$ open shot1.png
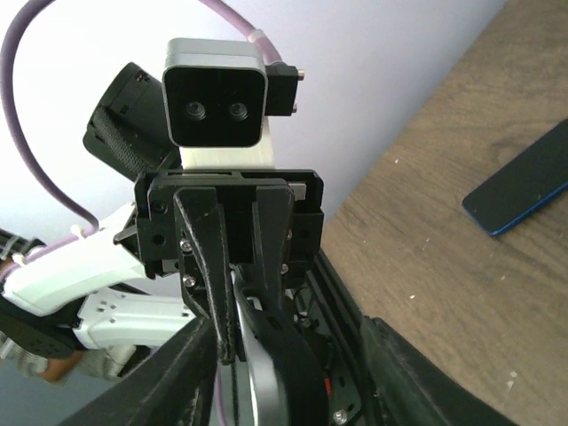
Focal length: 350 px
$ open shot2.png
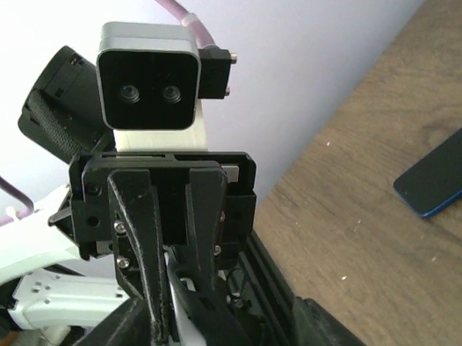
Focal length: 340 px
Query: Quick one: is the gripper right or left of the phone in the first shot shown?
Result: Left
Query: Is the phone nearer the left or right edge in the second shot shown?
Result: Right
